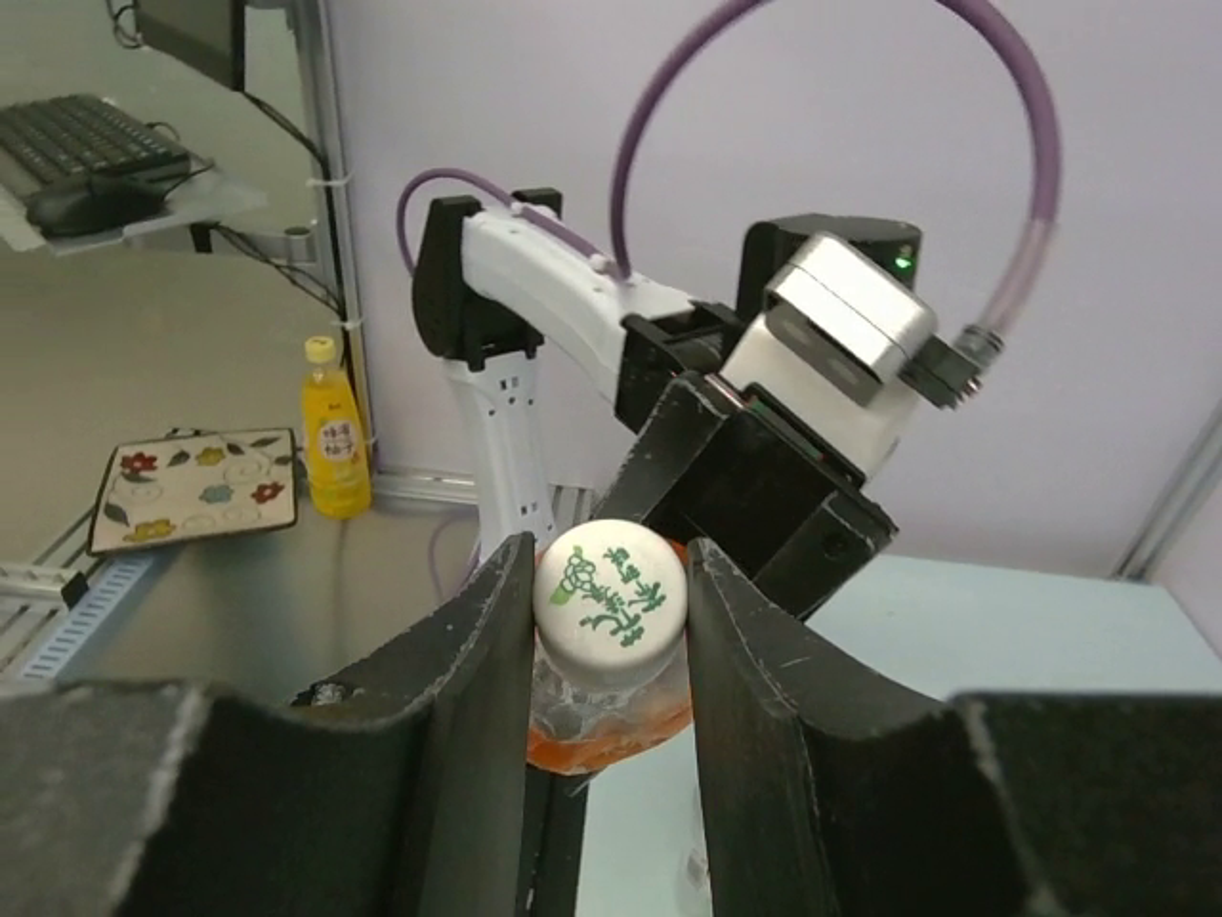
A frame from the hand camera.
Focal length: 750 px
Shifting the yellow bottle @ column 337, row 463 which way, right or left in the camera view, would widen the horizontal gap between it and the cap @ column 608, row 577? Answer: left
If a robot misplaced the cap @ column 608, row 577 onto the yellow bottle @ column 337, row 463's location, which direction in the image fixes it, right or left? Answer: right
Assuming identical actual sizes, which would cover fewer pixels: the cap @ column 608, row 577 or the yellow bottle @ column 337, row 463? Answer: the yellow bottle
